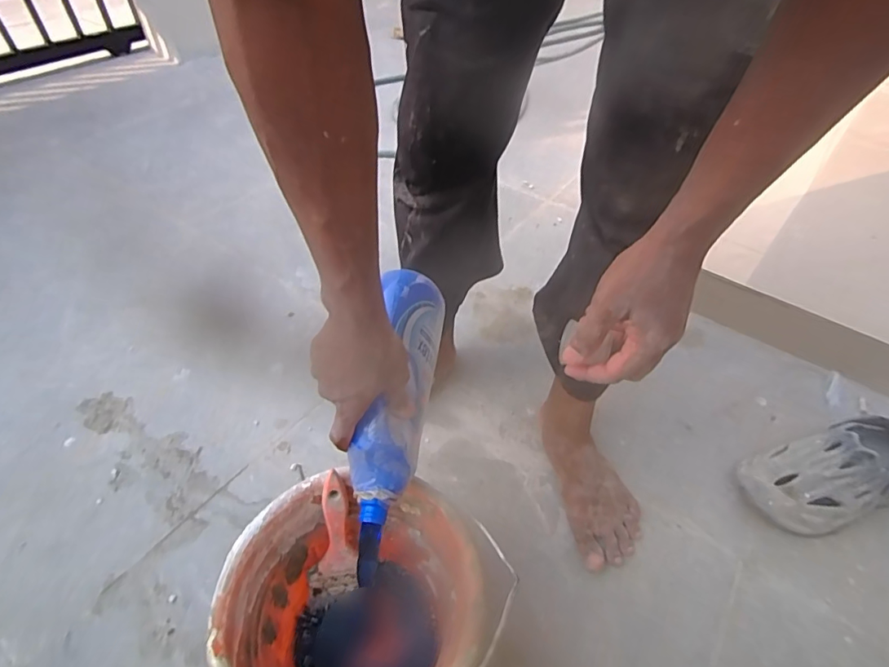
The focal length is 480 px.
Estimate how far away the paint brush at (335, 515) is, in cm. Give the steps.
Opposite edges: (335, 469), (331, 595)
Real span across the line of sight ≈ 13.6 cm
Span in the image = sqrt((335 - 331)^2 + (595 - 469)^2) = 126 px
Distance from the camera = focal length * real span / span in the image = 480 * 13.6 / 126 = 51.8 cm
